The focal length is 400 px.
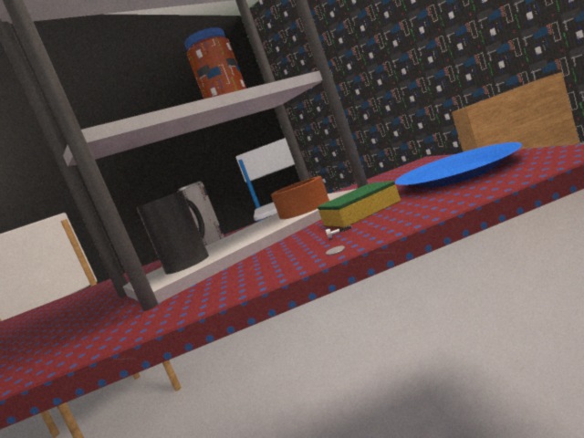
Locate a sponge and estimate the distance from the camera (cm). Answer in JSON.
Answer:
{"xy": [359, 203], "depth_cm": 57.8}

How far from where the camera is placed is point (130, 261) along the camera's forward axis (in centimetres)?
51.3

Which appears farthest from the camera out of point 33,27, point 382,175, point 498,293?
point 498,293

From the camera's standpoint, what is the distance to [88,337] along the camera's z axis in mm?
500

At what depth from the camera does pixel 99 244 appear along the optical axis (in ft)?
2.120

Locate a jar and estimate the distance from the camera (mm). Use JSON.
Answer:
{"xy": [213, 63], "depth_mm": 691}

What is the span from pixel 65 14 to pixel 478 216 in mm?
677

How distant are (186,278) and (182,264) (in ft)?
0.166

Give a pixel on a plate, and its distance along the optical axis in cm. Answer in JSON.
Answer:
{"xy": [458, 166], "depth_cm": 68.9}

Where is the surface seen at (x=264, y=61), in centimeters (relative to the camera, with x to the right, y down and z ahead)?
(-5.8, -32.7, 83.6)

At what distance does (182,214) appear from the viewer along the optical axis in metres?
0.609

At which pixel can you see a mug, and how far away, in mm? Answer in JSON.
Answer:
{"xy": [174, 232], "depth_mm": 601}

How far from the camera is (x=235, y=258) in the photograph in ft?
1.984

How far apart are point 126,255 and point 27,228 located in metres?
1.500

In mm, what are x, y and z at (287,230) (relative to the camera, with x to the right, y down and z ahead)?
(-7, 19, 658)

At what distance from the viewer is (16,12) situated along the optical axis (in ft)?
1.517

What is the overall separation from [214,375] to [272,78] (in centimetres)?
128.9

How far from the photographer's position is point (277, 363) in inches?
62.30

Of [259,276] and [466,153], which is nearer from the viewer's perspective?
[259,276]

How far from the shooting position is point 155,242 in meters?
0.608

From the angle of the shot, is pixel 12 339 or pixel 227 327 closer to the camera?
pixel 227 327
